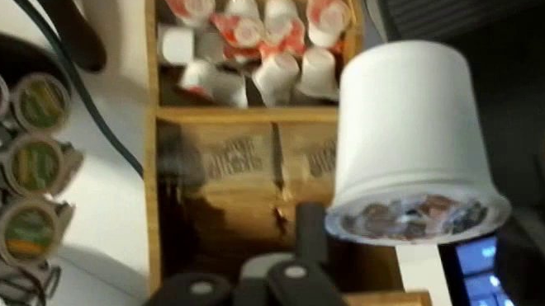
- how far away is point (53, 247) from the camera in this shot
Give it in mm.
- That's 477 millimeters.
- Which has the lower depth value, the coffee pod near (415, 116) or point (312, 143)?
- Should be the coffee pod near (415, 116).
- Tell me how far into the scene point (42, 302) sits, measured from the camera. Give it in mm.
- Maybe 477 millimeters.
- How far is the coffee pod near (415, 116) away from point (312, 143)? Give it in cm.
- ~26.1 centimeters
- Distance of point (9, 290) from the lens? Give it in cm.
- 46.1 centimeters or so.
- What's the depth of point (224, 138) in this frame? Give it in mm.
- Approximately 414 millimeters.
